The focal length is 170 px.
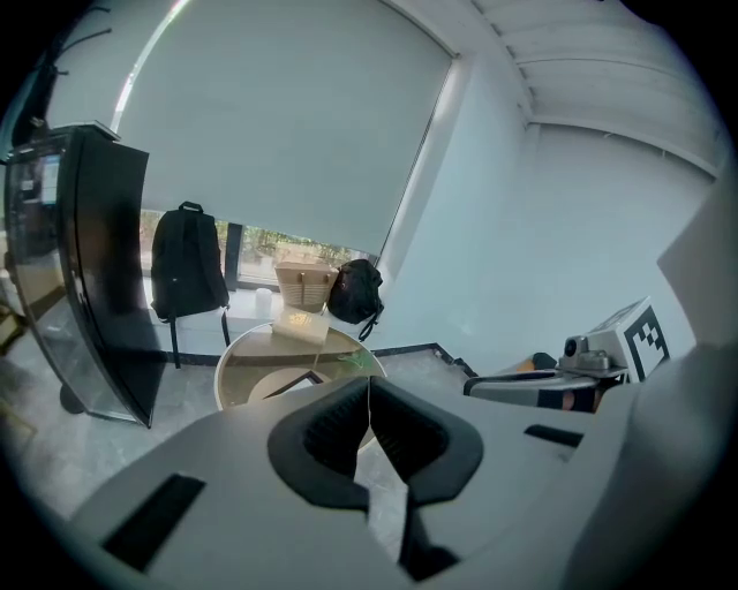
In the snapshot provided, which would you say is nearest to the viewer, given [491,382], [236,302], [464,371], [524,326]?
[491,382]

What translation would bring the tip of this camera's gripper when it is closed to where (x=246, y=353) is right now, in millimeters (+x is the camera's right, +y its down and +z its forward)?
(-459, 171, 445)

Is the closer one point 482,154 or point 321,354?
point 321,354

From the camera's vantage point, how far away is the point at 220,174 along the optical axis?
59.5 centimetres

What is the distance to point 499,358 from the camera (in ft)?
4.708

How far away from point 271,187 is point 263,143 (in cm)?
23.0

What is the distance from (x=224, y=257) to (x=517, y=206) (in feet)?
8.028

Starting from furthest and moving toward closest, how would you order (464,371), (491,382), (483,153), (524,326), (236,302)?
1. (464,371)
2. (524,326)
3. (483,153)
4. (236,302)
5. (491,382)

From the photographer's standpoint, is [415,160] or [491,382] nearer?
[491,382]

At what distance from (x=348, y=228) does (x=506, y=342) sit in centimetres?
174.0

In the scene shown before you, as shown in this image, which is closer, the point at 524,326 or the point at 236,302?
the point at 236,302

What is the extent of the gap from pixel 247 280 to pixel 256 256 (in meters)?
0.179

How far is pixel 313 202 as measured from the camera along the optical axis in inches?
34.67

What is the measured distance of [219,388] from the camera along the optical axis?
0.385 metres

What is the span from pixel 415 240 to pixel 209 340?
1.327 metres

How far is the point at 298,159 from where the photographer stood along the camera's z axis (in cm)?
73.7

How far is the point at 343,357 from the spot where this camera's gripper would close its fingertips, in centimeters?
64.4

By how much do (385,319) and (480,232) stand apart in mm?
1122

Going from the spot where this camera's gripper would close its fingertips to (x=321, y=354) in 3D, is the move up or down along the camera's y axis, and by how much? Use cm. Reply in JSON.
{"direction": "down", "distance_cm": 20.5}

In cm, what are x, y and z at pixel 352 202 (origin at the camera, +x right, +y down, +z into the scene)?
(-9.3, -54.7, 98.0)

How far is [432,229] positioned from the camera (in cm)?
107.7

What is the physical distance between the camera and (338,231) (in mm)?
1029

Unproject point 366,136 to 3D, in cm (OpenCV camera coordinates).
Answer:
(-1.0, -90.9, 81.4)

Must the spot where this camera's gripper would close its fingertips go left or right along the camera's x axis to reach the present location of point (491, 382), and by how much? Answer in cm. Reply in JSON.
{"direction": "right", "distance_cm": 9.1}

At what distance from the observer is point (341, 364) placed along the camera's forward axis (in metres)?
0.676

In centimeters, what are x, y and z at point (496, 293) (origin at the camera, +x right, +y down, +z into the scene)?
(127.2, 0.3, 150.6)

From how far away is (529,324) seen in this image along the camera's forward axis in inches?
48.86
